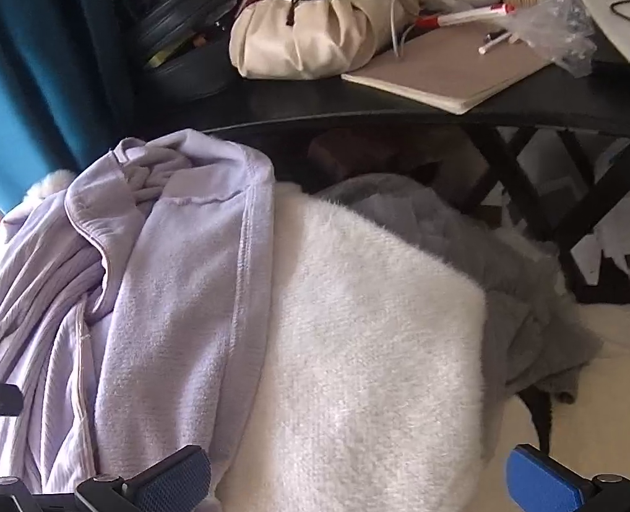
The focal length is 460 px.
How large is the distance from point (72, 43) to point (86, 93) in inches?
2.94

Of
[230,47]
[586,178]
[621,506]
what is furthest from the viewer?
[586,178]

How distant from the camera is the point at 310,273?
0.309 m

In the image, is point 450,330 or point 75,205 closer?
point 450,330

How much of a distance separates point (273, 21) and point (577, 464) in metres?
0.545

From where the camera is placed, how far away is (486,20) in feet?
1.622

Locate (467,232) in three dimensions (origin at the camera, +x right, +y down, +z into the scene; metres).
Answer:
(0.121, -0.021, 0.359)

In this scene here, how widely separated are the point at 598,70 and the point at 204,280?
1.393 feet

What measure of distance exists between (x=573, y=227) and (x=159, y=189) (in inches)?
18.77

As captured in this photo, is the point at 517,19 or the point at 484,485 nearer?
the point at 484,485

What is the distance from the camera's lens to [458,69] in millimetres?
443

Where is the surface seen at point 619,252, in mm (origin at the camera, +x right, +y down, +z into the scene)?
(528, -27, 693)

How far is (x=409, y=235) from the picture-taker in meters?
0.323

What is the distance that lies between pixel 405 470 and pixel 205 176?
0.301 metres

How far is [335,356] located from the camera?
10.48 inches

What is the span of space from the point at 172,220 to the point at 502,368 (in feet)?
0.861

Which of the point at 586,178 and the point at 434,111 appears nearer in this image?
the point at 434,111

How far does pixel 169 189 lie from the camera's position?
1.312 feet

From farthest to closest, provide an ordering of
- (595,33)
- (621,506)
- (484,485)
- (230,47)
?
(230,47)
(595,33)
(484,485)
(621,506)

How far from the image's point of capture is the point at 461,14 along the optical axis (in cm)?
51.4

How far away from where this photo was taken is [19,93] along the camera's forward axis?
46.7 cm

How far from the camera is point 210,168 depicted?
0.420m

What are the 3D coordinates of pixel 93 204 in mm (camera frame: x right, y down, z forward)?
(-189, -50, 368)
